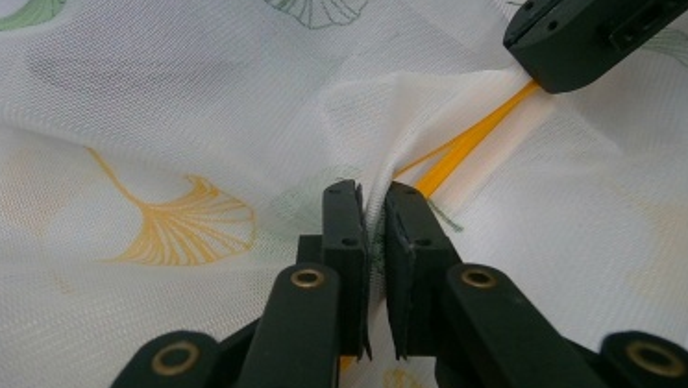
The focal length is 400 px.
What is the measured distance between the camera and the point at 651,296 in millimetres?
104

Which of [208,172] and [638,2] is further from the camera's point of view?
[208,172]

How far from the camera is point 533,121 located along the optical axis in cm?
11.3

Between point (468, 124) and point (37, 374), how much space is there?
13.0 centimetres

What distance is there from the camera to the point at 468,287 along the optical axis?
67 mm

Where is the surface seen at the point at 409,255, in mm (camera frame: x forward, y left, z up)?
(76, -12, -12)

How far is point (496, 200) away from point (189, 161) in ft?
0.312

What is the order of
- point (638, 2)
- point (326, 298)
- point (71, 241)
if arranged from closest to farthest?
point (326, 298) < point (638, 2) < point (71, 241)

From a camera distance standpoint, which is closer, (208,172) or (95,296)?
(95,296)

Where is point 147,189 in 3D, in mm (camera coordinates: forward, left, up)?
(128, 64, 2)

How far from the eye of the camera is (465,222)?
0.351ft

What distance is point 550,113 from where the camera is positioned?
0.377 feet

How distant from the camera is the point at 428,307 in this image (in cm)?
7.7

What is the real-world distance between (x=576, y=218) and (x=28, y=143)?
0.173m

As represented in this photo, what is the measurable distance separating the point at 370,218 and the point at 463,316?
0.119 ft

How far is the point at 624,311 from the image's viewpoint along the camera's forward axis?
96mm

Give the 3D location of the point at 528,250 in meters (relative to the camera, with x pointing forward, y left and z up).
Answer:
(0.102, -0.046, -0.014)

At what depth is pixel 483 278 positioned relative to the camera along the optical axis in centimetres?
7.0

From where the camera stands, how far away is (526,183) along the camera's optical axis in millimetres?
107

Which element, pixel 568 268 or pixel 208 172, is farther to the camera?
pixel 208 172

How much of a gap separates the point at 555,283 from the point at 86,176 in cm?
14.4

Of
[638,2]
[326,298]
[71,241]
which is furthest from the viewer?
[71,241]
